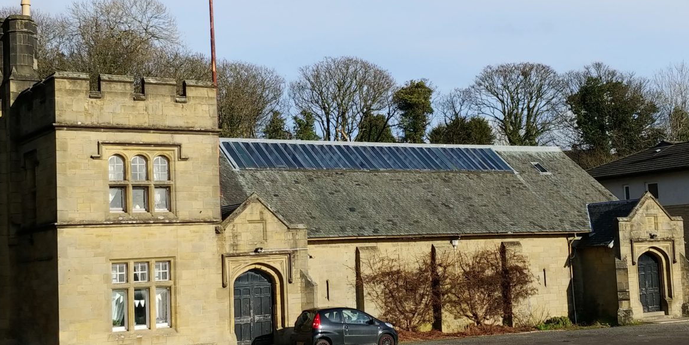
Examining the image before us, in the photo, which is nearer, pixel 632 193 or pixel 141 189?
pixel 141 189

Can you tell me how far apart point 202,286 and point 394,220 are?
31.3 ft

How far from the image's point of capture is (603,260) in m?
36.4

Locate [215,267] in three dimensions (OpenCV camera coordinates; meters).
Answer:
(-3.75, 2.75, 27.61)

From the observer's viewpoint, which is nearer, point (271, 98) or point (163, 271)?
point (163, 271)

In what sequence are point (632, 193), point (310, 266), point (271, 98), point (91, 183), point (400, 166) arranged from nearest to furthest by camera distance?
1. point (91, 183)
2. point (310, 266)
3. point (400, 166)
4. point (632, 193)
5. point (271, 98)

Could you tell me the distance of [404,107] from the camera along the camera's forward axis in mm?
65630

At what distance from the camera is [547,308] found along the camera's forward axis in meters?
36.4

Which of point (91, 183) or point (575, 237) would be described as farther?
point (575, 237)

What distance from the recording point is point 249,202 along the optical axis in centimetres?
2914

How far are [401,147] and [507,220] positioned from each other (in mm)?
6265

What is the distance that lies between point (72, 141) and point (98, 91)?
5.24 ft

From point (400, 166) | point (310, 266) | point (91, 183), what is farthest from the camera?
point (400, 166)

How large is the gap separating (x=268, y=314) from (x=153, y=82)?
812 centimetres

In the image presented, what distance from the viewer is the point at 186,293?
2691 cm

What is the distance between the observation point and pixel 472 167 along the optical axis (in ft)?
133

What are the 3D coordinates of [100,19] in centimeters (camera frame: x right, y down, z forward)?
(-1411, -886, 5509)

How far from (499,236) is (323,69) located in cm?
3050

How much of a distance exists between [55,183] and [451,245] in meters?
15.1

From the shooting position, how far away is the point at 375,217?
34366 millimetres

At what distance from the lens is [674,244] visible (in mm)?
37109

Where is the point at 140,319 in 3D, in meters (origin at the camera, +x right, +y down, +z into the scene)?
(-5.66, 4.07, 26.44)

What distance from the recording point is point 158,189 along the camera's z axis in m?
27.2
